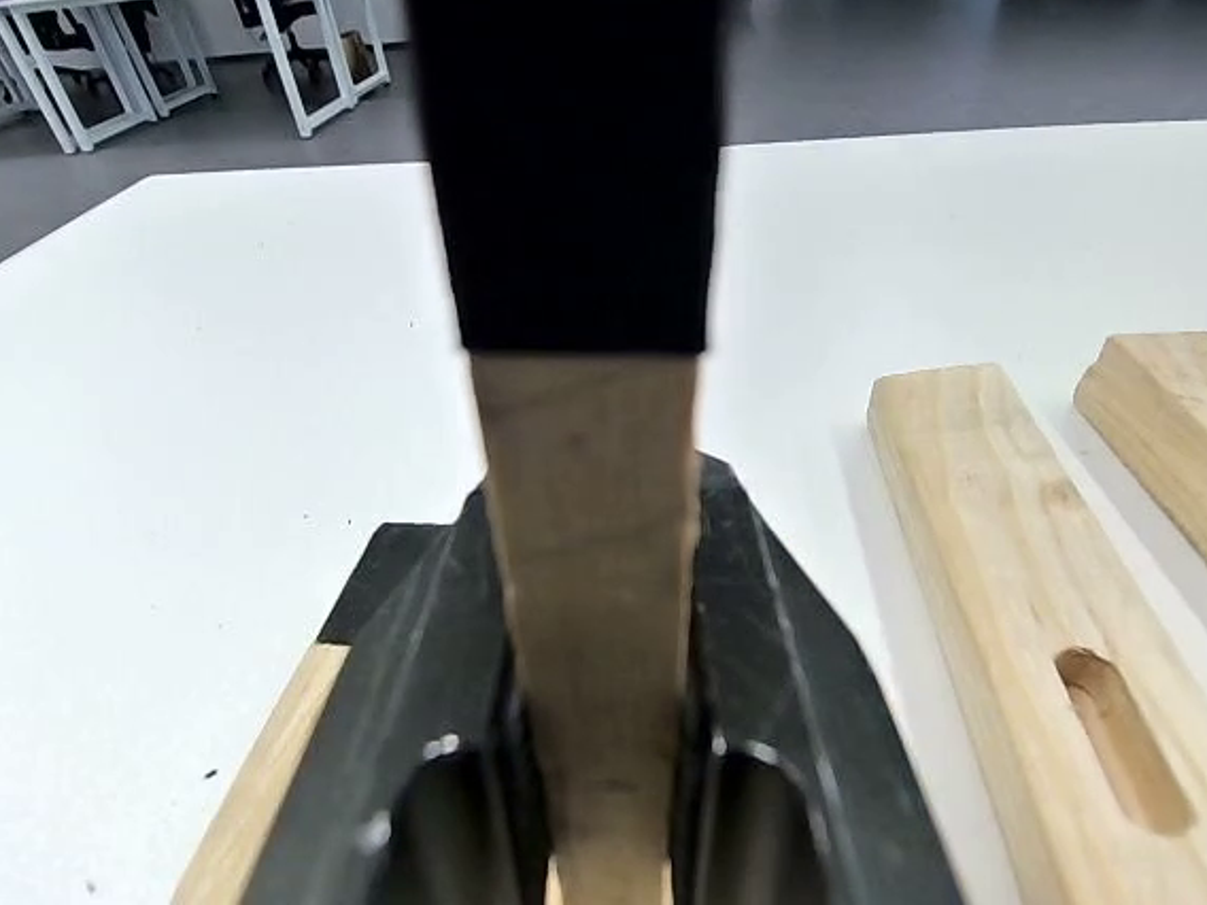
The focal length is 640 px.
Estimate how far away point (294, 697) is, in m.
0.130
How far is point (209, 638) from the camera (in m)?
0.159
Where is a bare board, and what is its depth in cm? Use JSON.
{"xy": [1129, 804], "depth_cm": 10.3}
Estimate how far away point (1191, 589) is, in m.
0.147
